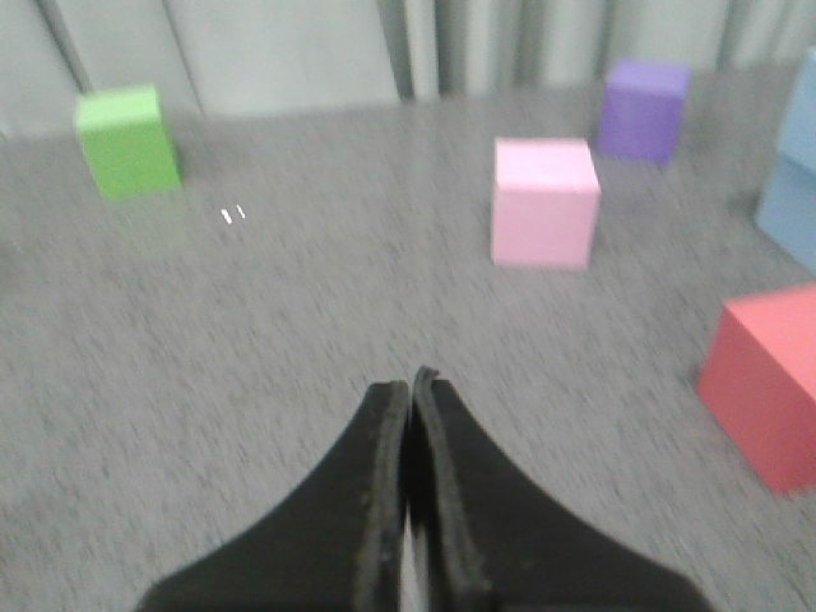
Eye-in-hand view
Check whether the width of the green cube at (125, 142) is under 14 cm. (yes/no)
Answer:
yes
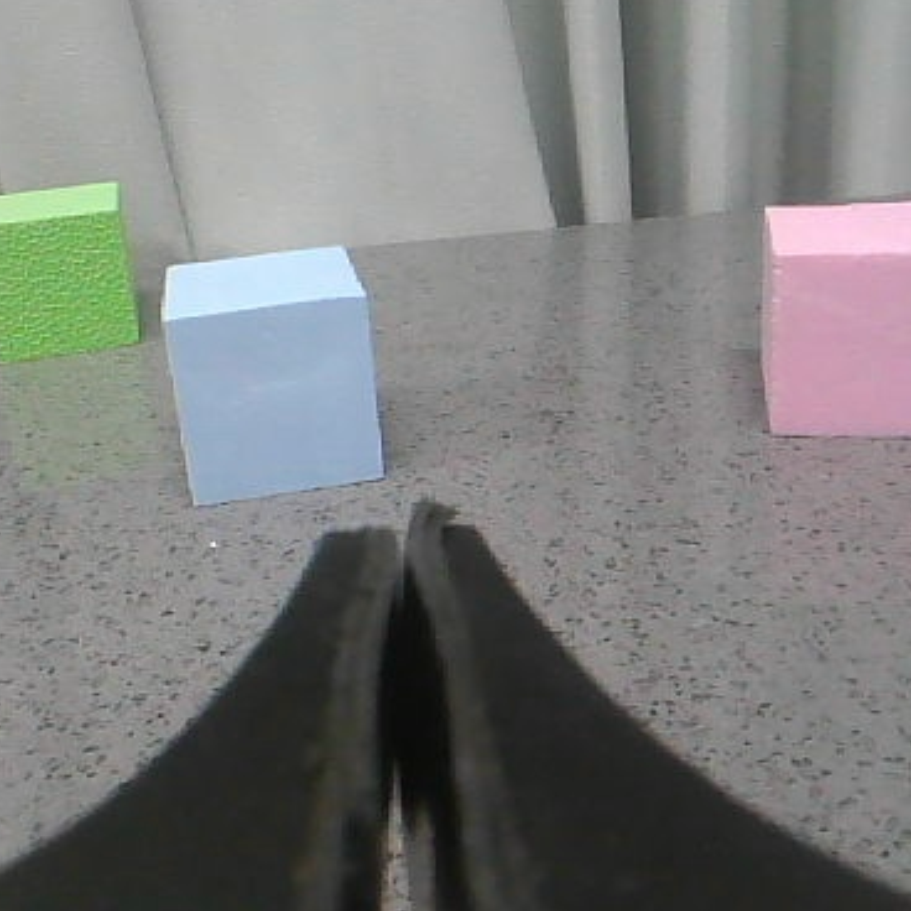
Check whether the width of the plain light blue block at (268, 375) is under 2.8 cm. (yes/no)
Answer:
no
